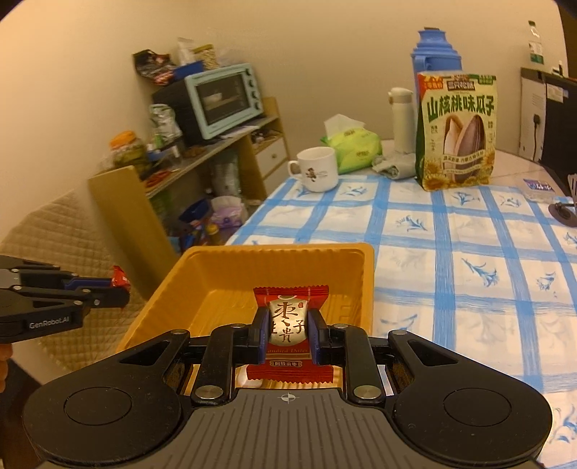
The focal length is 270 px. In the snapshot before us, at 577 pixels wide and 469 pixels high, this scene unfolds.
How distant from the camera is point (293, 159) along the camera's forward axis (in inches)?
58.20

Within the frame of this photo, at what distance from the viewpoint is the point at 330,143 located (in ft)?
2.056

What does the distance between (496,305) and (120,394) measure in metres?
0.378

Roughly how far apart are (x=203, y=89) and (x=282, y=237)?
87.7 centimetres

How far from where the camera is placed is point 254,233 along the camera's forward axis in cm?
51.6

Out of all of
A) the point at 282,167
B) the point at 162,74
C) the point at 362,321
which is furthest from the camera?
the point at 282,167

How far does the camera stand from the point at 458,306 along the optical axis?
0.936 feet

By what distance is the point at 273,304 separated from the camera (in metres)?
0.143

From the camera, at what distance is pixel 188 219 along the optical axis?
114.1 centimetres

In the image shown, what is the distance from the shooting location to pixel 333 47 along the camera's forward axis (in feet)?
3.167

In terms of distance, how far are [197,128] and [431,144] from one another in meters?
0.917

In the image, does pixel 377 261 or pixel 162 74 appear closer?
pixel 377 261

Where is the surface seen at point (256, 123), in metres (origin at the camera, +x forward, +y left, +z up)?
(1.215, 0.157, 0.618)

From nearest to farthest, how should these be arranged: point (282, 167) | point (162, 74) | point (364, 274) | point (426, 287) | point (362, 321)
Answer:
point (362, 321) → point (364, 274) → point (426, 287) → point (162, 74) → point (282, 167)

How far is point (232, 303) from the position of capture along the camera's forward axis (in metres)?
0.381

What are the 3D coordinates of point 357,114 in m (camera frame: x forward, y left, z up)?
(1.146, -0.333, 0.643)

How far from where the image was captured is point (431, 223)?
0.424 meters

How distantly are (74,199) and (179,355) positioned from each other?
92.5cm

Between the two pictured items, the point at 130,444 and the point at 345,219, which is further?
the point at 345,219

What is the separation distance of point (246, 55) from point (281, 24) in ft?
0.857

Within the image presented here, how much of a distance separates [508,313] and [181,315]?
442 millimetres

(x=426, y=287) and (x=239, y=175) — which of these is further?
(x=239, y=175)

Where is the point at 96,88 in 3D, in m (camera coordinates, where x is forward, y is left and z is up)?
(0.769, 0.811, 0.679)
